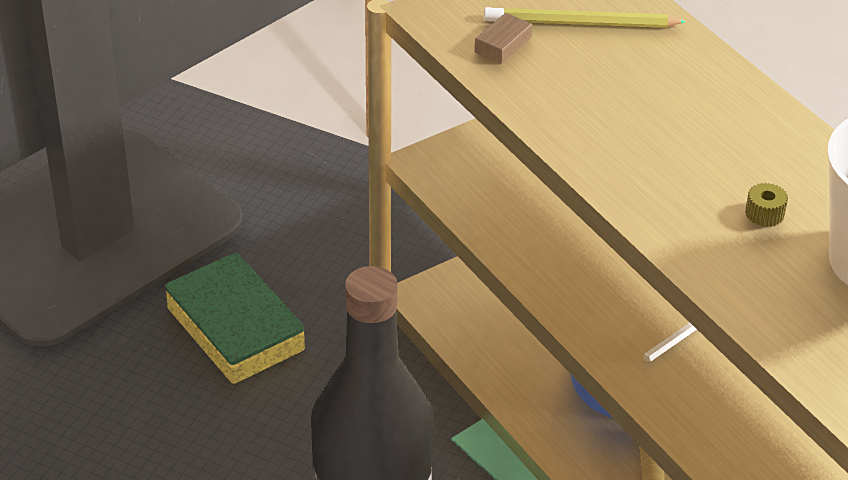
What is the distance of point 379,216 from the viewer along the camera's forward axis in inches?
57.37

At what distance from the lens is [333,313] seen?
1.527 meters

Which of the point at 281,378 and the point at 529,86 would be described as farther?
the point at 281,378

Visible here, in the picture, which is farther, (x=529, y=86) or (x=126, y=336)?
(x=126, y=336)

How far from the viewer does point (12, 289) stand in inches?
60.16

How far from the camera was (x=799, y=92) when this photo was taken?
319.8cm

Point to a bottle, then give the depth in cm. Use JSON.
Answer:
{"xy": [372, 396], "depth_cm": 115.6}

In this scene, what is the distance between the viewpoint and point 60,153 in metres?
1.479

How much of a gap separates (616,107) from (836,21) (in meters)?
2.185

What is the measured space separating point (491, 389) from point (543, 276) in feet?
0.465

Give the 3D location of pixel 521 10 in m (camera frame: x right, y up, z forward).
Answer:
(0.066, 0.156, 1.319)

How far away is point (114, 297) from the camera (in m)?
1.523

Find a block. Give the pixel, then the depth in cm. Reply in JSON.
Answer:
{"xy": [503, 38], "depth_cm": 129.0}

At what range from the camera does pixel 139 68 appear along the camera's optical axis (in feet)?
5.008

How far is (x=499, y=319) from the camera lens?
150.0 cm

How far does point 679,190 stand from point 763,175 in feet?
0.183

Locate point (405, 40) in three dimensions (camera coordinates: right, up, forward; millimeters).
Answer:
(-13, 136, 1321)

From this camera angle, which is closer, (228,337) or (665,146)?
(665,146)

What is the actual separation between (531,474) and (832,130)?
0.343 meters
